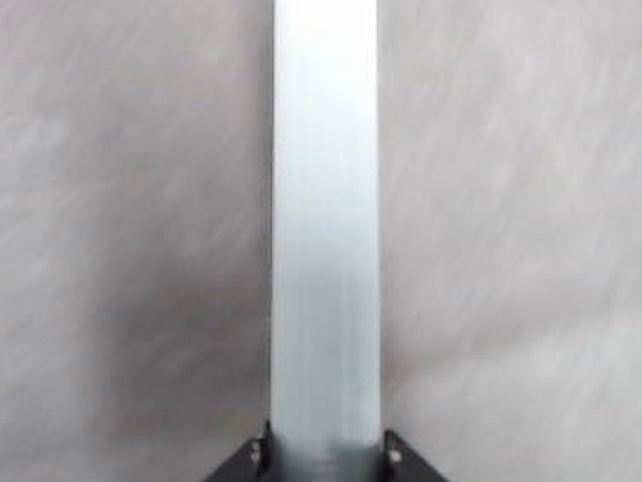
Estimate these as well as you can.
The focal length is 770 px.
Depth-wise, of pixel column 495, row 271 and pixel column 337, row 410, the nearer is pixel column 337, row 410.
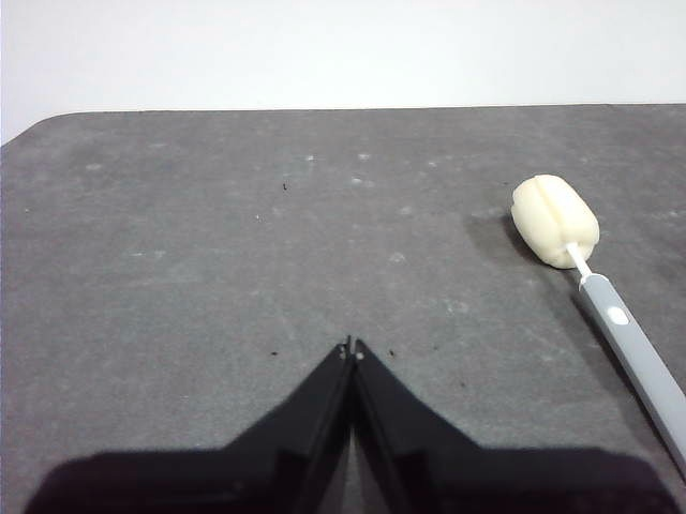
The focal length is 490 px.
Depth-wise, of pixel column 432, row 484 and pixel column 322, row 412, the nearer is pixel column 432, row 484.
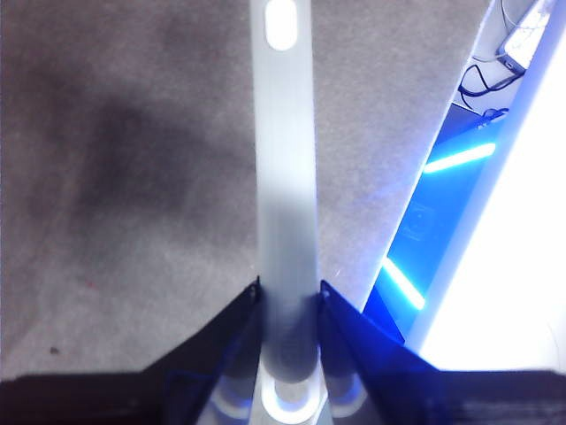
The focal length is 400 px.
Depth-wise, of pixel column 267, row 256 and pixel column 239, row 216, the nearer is pixel column 267, row 256.
